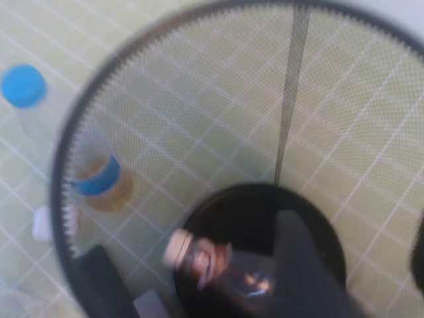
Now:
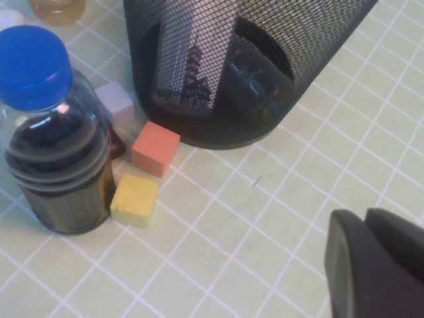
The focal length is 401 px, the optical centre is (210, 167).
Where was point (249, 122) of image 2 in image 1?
out of view
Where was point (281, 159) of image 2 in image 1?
out of view
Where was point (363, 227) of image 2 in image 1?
on the gripper
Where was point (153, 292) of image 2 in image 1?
out of view
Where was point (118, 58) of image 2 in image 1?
[163, 243]
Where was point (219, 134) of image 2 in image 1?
out of view
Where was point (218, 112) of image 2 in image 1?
out of view
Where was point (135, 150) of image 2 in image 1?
out of view
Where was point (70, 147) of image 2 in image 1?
out of view
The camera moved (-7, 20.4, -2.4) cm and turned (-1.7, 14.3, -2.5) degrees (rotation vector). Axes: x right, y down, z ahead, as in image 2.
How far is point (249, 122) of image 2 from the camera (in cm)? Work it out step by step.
Same point in image 1: out of view, so can't triangulate
Depth by eye ≈ 41.2 cm
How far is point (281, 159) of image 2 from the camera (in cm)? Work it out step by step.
Same point in image 1: out of view, so can't triangulate
Depth by eye ≈ 45.6 cm
